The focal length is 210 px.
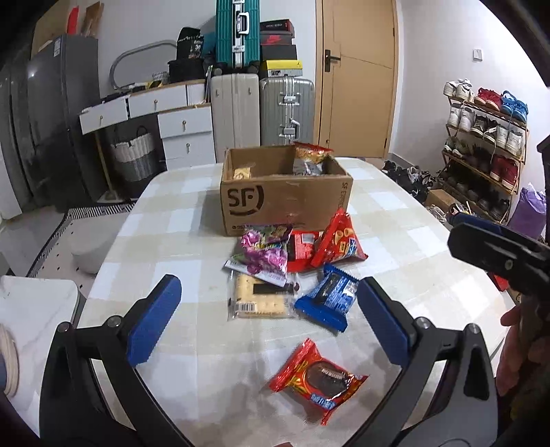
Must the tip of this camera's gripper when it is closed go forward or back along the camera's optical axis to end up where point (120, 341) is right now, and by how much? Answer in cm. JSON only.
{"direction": "back", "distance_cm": 7.9}

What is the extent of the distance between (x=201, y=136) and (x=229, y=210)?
1172 millimetres

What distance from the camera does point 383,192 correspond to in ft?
1.611

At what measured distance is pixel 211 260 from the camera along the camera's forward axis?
1.048 feet

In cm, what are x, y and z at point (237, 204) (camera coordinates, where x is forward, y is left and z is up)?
(32.4, 4.9, 1.8)

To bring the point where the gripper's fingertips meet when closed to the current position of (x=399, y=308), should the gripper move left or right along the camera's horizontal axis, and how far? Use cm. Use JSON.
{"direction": "right", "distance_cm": 5.9}

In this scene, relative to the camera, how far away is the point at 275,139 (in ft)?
4.526

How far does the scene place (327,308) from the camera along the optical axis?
0.223 meters

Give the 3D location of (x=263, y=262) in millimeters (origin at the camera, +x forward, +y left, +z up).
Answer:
(267, 8, -61)

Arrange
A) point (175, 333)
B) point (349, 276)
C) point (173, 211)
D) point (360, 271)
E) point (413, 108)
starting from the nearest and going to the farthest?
point (175, 333)
point (349, 276)
point (360, 271)
point (173, 211)
point (413, 108)

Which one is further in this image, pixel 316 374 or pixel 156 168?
pixel 156 168

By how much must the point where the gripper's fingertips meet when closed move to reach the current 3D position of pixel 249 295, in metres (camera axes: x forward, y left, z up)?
(0.119, 0.026, -0.065)

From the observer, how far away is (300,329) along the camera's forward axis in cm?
22.3

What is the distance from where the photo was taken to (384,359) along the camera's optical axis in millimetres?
174

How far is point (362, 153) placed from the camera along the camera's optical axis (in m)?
2.238

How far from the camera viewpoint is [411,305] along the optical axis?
8.97 inches

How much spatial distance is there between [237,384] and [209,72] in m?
1.505

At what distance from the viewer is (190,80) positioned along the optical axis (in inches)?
43.54

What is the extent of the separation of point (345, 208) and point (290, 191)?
0.102 m

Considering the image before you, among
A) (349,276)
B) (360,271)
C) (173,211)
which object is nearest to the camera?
(349,276)

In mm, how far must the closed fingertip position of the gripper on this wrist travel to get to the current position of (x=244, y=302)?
135

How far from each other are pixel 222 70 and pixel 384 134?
196.5 cm

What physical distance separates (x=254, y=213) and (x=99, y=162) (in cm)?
187.7

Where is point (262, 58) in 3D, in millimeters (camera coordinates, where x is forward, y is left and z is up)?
(1183, 51, 1089)

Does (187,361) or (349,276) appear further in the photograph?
(349,276)

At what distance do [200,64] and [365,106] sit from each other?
67.65 inches

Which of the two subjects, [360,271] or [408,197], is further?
[408,197]
